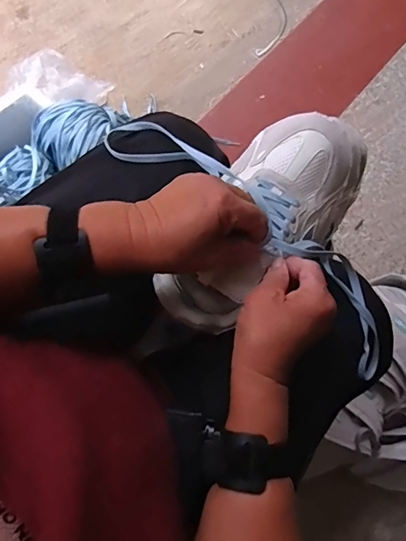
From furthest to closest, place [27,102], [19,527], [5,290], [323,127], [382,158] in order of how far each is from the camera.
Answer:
[382,158]
[27,102]
[323,127]
[5,290]
[19,527]

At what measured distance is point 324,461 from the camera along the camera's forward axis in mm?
735

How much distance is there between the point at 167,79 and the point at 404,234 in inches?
24.07

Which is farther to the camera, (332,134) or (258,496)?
(332,134)

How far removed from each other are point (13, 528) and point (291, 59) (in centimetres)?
96.8

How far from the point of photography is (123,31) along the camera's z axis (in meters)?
1.00

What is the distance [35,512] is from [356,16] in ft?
3.65

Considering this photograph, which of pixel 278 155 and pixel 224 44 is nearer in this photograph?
pixel 278 155

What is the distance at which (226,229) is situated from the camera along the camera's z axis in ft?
1.10

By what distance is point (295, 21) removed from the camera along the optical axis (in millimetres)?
969

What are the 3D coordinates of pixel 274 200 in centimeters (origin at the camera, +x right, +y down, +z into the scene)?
(6.7, -6.6, 40.8)

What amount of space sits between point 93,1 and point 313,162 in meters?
0.91

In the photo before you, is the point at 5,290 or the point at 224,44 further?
the point at 224,44

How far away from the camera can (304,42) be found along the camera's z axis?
94.7cm

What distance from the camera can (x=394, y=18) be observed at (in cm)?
97.2

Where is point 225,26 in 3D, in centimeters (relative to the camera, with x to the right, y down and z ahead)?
(5.2, -57.2, 98.4)

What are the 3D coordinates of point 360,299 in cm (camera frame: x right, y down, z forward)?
(15.3, 2.6, 43.2)

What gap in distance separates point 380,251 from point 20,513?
0.82 meters

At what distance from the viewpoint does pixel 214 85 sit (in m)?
0.95

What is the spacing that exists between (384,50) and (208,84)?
418 millimetres

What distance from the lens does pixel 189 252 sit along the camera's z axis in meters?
0.34

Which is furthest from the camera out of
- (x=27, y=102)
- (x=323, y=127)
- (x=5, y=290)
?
(x=27, y=102)

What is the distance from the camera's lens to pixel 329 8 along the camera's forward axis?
971mm
